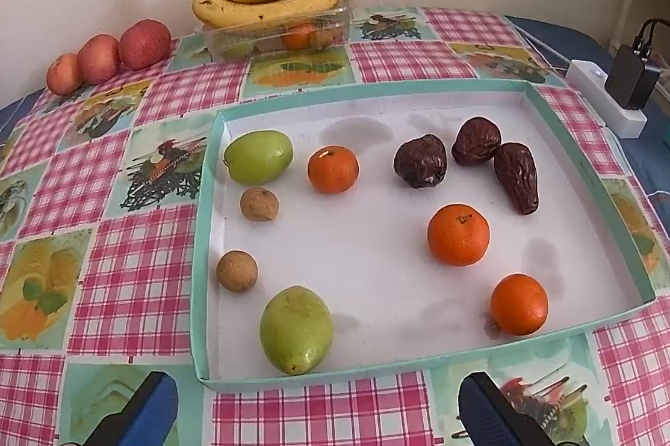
(1) After a horizontal flip of the image, would the white power strip sit on the left side of the rounder green fruit at x=262, y=155? Format: JSON
Solution: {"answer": "yes"}
(2) From the camera's view, is the claim 'the orange at x=459, y=234 is not right of the white power strip' mistaken? Format: JSON
Solution: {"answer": "no"}
(3) Sweeping your gaze from the left side of the picture, which of the orange at x=459, y=234 or the rounder green fruit at x=262, y=155 would you notice later? Format: JSON
Solution: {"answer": "the orange"}
(4) If the arm drove the camera straight at either of the white power strip or the orange at x=459, y=234 at the same speed, which would leave less time to stop before impact? Format: JSON
Solution: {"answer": "the orange"}
